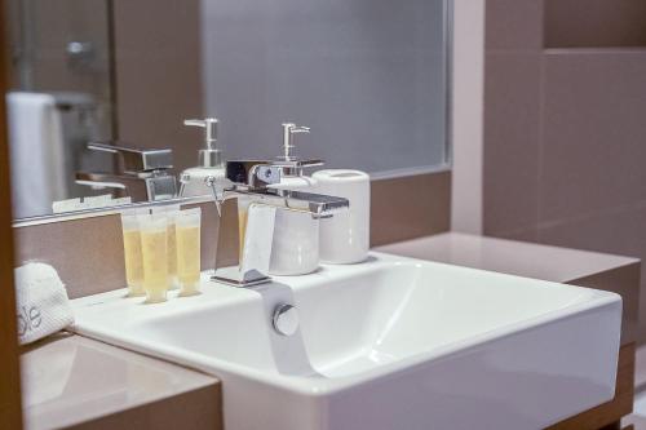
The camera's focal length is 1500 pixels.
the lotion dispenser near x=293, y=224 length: 0.18 m
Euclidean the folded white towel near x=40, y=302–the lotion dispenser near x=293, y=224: 0.35 m
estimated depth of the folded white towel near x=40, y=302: 1.52 m
